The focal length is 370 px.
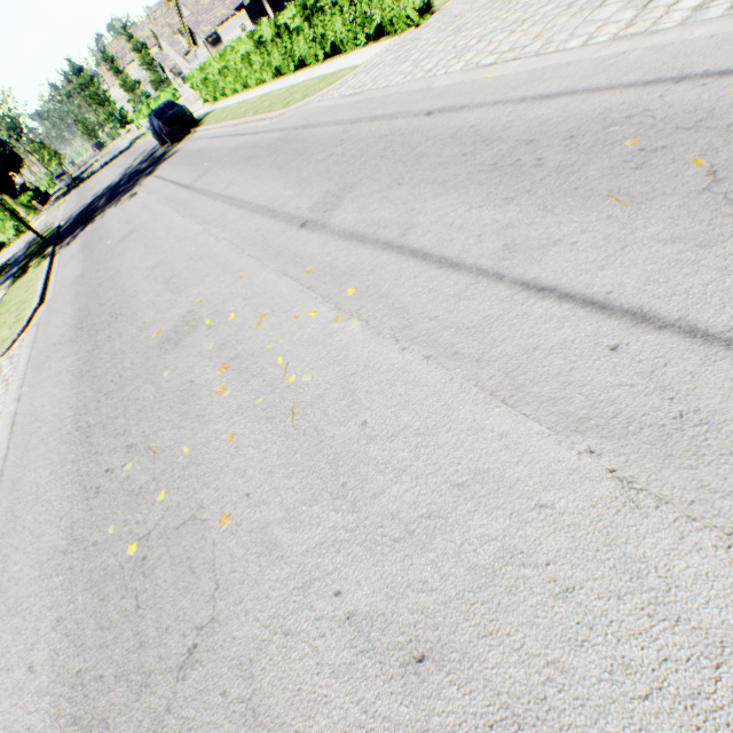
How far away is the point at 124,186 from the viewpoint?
753 inches

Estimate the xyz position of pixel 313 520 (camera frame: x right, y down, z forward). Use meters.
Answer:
(-0.34, 0.98, 2.33)

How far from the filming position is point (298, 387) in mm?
3178

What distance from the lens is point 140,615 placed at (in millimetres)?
2482

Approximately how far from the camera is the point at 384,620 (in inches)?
71.5

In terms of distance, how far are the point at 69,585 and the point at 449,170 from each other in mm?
5469

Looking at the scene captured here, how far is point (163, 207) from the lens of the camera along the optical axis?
10820mm

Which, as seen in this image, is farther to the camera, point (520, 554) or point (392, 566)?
point (392, 566)

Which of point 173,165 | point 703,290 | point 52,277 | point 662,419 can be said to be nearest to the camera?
point 662,419

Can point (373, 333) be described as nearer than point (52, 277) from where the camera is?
Yes

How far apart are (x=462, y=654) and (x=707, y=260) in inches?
101

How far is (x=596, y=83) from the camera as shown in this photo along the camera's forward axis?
3.98 m

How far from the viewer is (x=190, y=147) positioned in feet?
54.4

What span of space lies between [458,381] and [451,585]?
121cm

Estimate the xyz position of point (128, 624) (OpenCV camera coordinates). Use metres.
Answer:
(-1.61, 1.75, 2.48)

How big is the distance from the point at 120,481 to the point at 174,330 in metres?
2.29

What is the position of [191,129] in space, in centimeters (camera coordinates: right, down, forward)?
(-949, -1285, 1991)

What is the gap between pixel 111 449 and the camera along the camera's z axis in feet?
12.9

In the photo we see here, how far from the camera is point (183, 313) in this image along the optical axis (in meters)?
5.33

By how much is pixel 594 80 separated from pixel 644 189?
2242 millimetres

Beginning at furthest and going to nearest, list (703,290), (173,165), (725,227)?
(173,165)
(725,227)
(703,290)

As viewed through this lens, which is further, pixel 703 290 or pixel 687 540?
pixel 703 290

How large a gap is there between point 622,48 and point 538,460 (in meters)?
5.09
